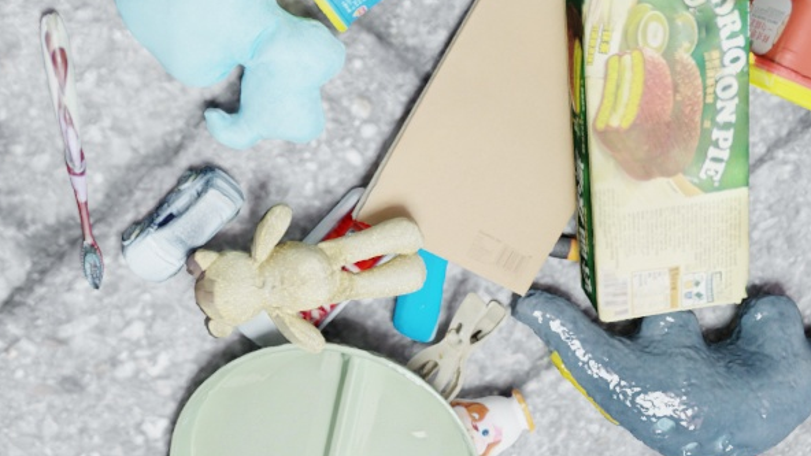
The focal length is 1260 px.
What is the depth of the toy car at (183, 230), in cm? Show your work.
Edges: (132, 271), (232, 177)
Physical span ≈ 9.1 cm
Apparent span = √((232 − 132)² + (271 − 177)²) = 137 px
Distance = focal length × physical span ÷ apparent span = 1260 × 9.1 ÷ 137 = 83.7 cm
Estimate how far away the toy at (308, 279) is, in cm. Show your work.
Edges: (192, 260), (424, 280)
Physical span ≈ 15.6 cm
Apparent span = √((424 − 192)² + (280 − 260)²) = 233 px
Distance = focal length × physical span ÷ apparent span = 1260 × 15.6 ÷ 233 = 84.4 cm
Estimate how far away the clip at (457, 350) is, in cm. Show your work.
Edges: (497, 300), (428, 383)
Physical span ≈ 8.0 cm
Apparent span = √((497 − 428)² + (383 − 300)²) = 108 px
Distance = focal length × physical span ÷ apparent span = 1260 × 8.0 ÷ 108 = 93.3 cm
